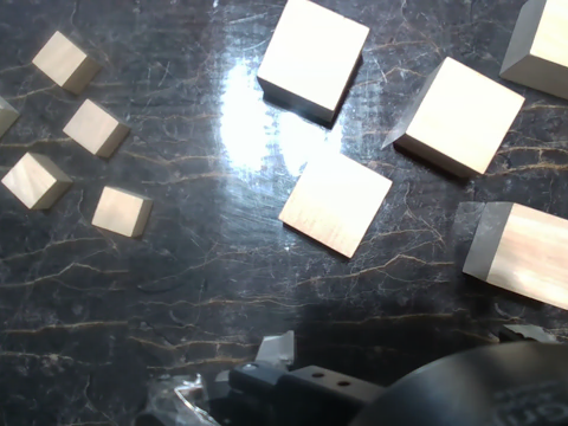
The estimated depth of the surface at [188, 176] from the camera is 425 mm.
Along the camera's viewing axis, the surface at [8, 83] is 426 mm out.
In camera coordinates, the surface at [218, 264] has a depth of 424 mm.
The depth of the surface at [96, 55] is 425 mm.
The surface at [289, 283] has a depth from the camera of 422 mm.
The z-distance from the camera to the surface at [71, 227] is 427 mm.
The surface at [550, 311] is at a depth of 419 mm.
The surface at [8, 83] and the surface at [71, 227] sit about 122 mm from each other.
